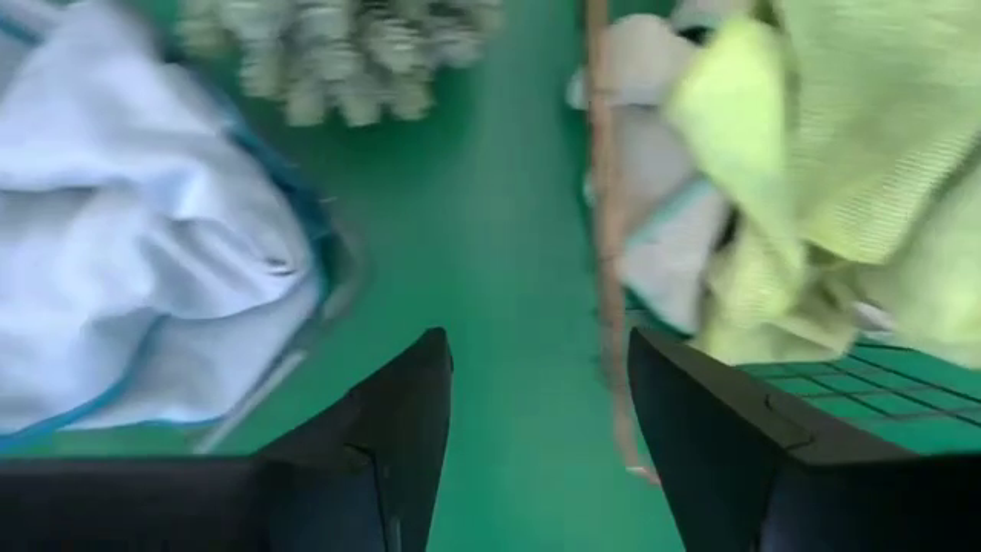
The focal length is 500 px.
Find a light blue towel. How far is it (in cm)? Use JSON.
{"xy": [123, 230], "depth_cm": 20.6}
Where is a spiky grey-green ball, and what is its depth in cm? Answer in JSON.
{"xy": [330, 46], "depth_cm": 18.9}
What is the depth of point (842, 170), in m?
0.180
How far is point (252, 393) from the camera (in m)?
0.276
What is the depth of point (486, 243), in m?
0.296
